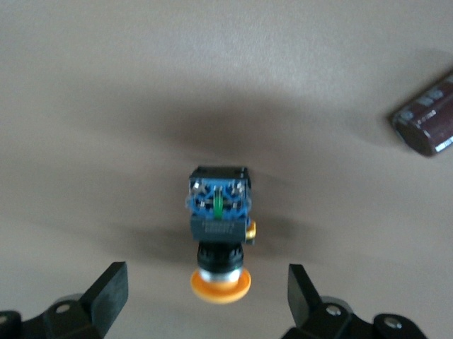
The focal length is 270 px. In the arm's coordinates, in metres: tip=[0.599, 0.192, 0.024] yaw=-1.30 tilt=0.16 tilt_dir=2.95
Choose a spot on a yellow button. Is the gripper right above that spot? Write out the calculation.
Yellow button: pixel (220, 234)
Spot straight below the gripper: (210, 268)
Offset right in the image ≈ 0.006 m
Offset up in the image ≈ 0.022 m
Image right, in the arm's axes = (cos(yaw), sin(yaw)) = (cos(-1.30), sin(-1.30)) = (0.267, -0.964)
Image up, in the arm's axes = (-sin(yaw), cos(yaw)) = (0.964, 0.267)
Move = offset right × image right + offset up × image up = 0.006 × (0.267, -0.964) + 0.022 × (0.964, 0.267) = (0.023, 0.000) m
Goal = tip + move = (0.599, 0.192) + (0.023, 0.000) = (0.622, 0.192) m
Length of the move = √(0.023² + 0.000²) = 0.023 m
Lined up (within 0.02 m)? 0.023 ≥ 0.02, so no
